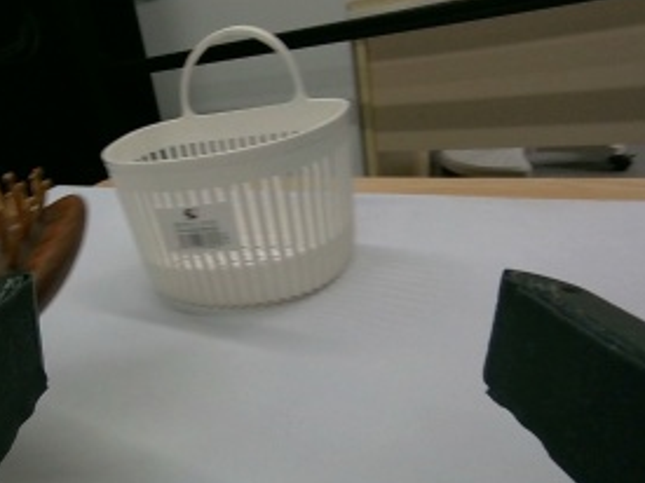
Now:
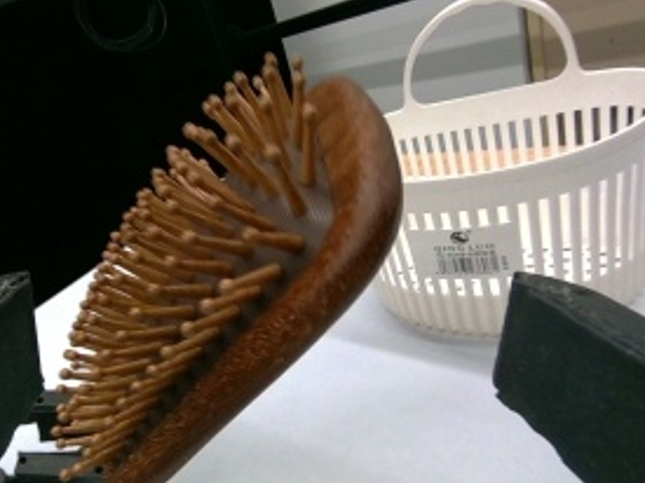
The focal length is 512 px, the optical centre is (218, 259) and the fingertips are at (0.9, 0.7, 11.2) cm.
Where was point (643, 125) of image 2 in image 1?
[319, 131]
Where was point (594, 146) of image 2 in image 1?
[280, 141]
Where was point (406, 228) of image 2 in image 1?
[153, 207]
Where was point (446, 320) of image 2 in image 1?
[192, 292]
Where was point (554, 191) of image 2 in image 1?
[255, 176]
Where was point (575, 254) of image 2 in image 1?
[278, 234]
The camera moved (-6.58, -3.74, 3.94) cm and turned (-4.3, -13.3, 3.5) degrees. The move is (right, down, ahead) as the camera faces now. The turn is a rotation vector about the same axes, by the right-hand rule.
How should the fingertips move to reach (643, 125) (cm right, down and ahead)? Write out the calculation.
Match in image 1: (319, 131)
Lens distortion: small
Corrected for the turn = (319, 131) rotated by (4.3, 13.3, -3.5) degrees = (445, 67)
Disparity in x = 445 − 643 = -198 px
Pixels from centre = 445 − 218 = 227 px
Depth = (focal length × move right − pixels from centre × move ahead) / disparity = (512 × (-6.58) − 227 × 3.94) / (-198) = (-3368.96 − 894.38) / (-198) = -4263.34 / (-198) = 21.5 cm
Right of the camera ≈ 18.1 cm
Down from the camera ≈ -5.7 cm
From the fingertips = (right, down, depth) − fingertips = (18.1, -5.7, 21.5) − (0.9, 0.7, 11.2) = (17.2, -6.4, 10.3) cm
Between the fingers? no
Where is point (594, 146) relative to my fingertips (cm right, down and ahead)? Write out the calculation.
Match in image 1: (280, 141)
Lens distortion: small
Corrected for the turn = (280, 141) rotated by (4.3, 13.3, -3.5) degrees = (400, 84)
Disparity in x = 400 − 594 = -194 px
Pixels from centre = 400 − 218 = 182 px
Depth = (focal length × move right − pixels from centre × move ahead) / disparity = (512 × (-6.58) − 182 × 3.94) / (-194) = (-3368.96 − 717.08) / (-194) = -4086.04 / (-194) = 21.1 cm
Right of the camera ≈ 15.7 cm
Down from the camera ≈ -4.7 cm
From the fingertips = (right, down, depth) − fingertips = (15.7, -4.7, 21.1) − (0.9, 0.7, 11.2) = (14.8, -5.4, 9.9) cm
Between the fingers? no
